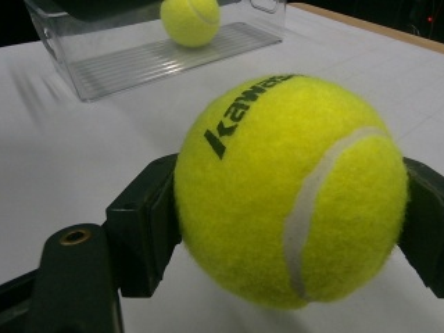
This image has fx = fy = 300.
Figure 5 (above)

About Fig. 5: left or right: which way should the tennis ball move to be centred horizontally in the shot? left
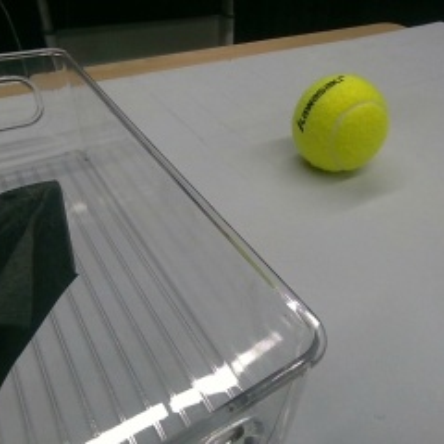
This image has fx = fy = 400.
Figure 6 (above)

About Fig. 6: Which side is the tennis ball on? right
